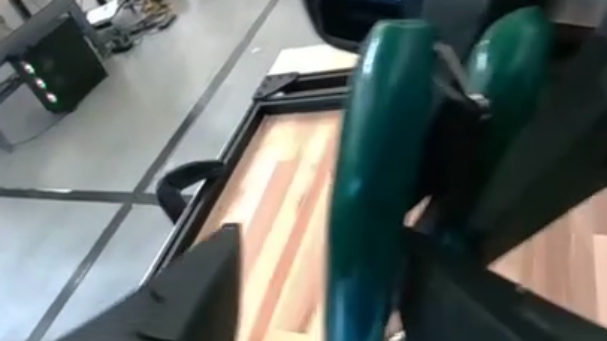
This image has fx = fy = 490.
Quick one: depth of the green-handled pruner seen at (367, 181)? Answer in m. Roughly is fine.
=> 0.09 m, roughly.
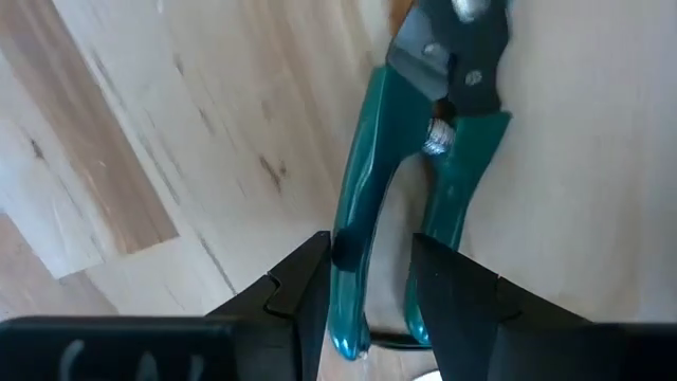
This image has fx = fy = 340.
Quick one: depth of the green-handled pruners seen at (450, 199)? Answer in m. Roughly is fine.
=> 0.12 m, roughly.
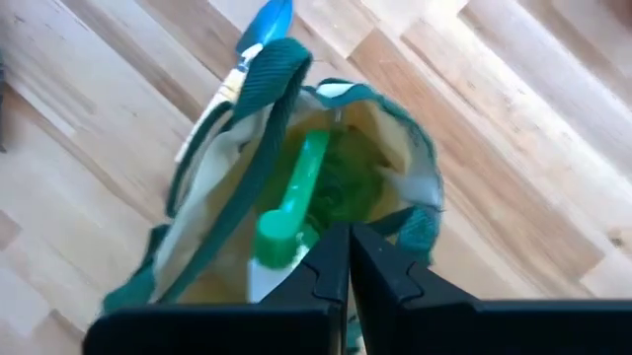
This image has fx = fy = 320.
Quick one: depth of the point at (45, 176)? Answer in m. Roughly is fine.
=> 0.29 m, roughly.
